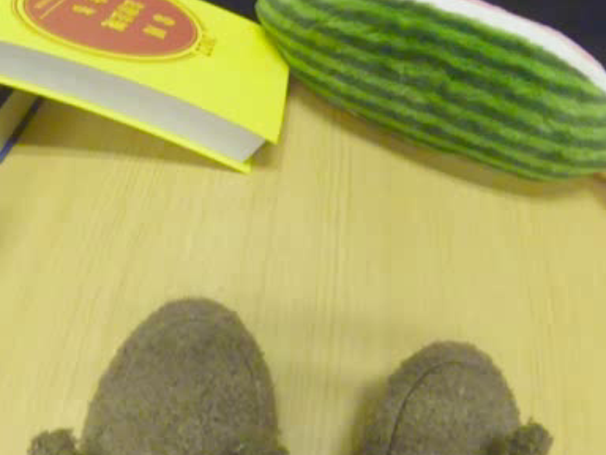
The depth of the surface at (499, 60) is 29.7 centimeters.
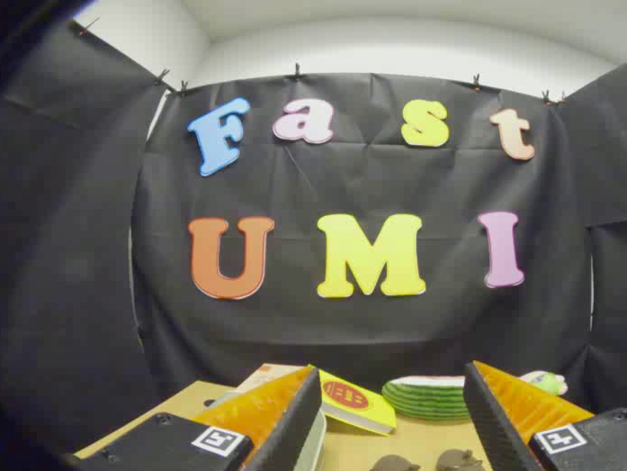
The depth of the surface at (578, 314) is 68.0 centimeters.
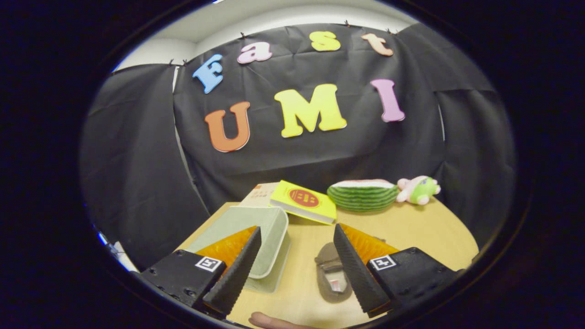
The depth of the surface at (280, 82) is 71.8 centimeters.
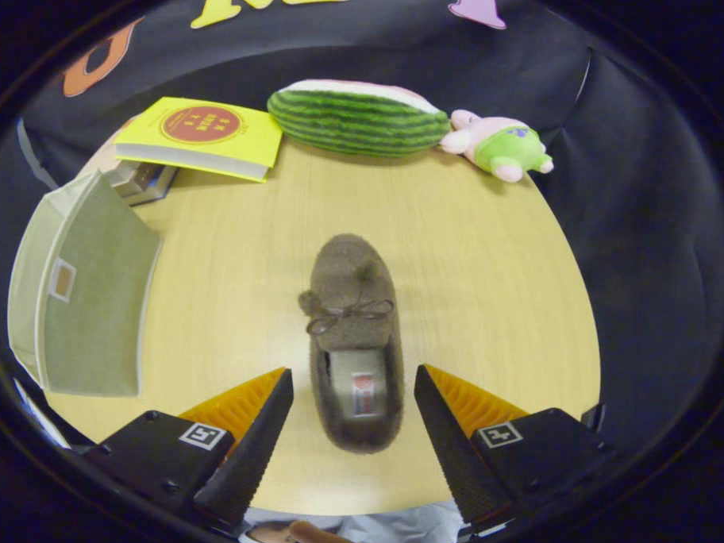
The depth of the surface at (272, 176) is 36.4 centimeters.
